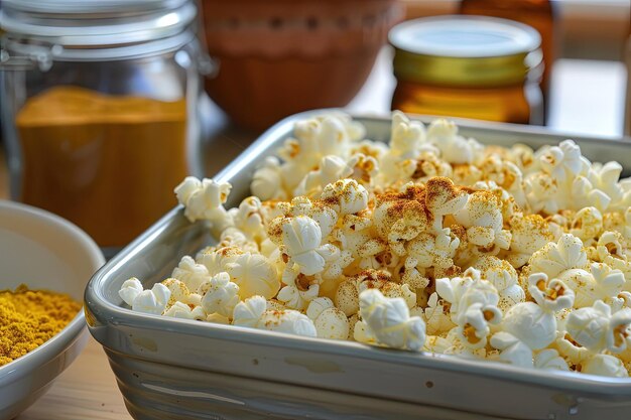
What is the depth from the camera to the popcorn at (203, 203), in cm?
48.2
